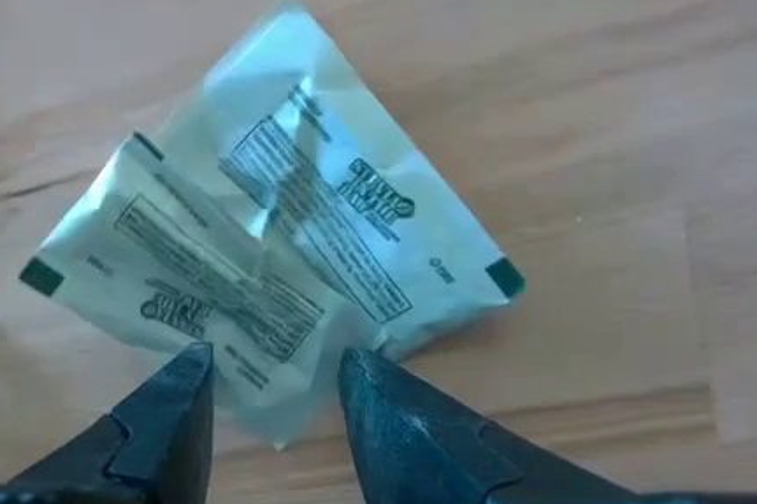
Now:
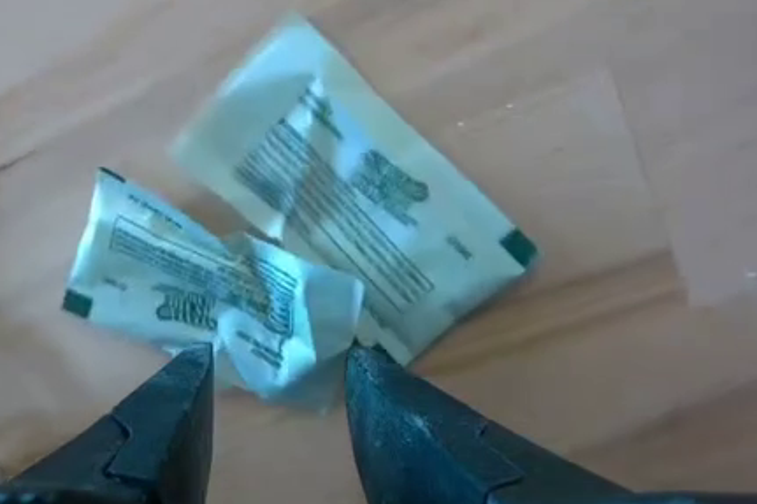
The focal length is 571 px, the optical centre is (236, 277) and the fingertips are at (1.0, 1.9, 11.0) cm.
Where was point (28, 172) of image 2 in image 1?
[56, 197]
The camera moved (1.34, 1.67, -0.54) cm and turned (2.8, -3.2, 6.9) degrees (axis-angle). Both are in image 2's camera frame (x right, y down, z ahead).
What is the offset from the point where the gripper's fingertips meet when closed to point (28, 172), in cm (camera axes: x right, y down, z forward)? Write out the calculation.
Same point in image 1: (56, 197)
Lens distortion: small
Corrected for the turn = (56, 197) rotated by (-2.8, 3.2, -6.9) degrees = (85, 246)
Parallax in y = 246 - 172 = 74 px
Pixels from centre = 246 - 277 = -31 px
Depth = (focal length * move down - pixels from centre * move ahead) / parallax = (571 * 1.67 - (-31) * (-0.54)) / 74 = (953.57 - 16.74) / 74 = 936.83 / 74 = 12.7 cm
Right of the camera = (x - centre x) * depth / focal length = (28 - 236) * 12.7 / 571 = -4.6 cm
Down from the camera = (y - centre y) * depth / focal length = (172 - 277) * 12.7 / 571 = -2.3 cm
From the fingertips = (right, down, depth) - fingertips = (-4.6, -2.3, 12.7) - (1.0, 1.9, 11.0) = (-5.6, -4.2, 1.7) cm
If I closed now, would that point be between the fingertips? no
